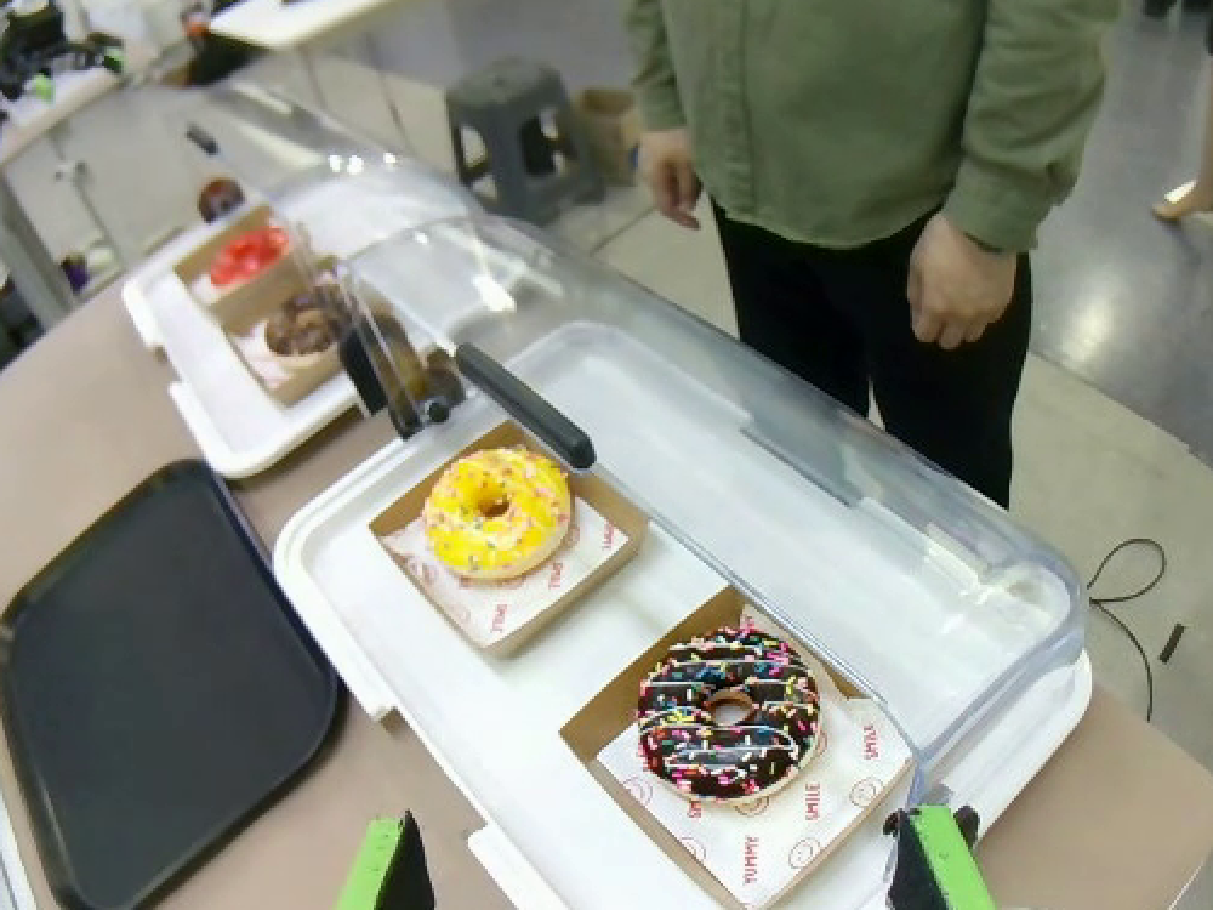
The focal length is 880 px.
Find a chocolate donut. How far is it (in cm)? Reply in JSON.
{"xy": [745, 670], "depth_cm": 43.1}
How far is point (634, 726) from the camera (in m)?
0.448
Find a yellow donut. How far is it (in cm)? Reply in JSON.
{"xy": [498, 510], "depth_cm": 53.2}
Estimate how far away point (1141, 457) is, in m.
1.587
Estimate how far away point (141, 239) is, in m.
2.634
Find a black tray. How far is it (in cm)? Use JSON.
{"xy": [168, 692], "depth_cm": 51.5}
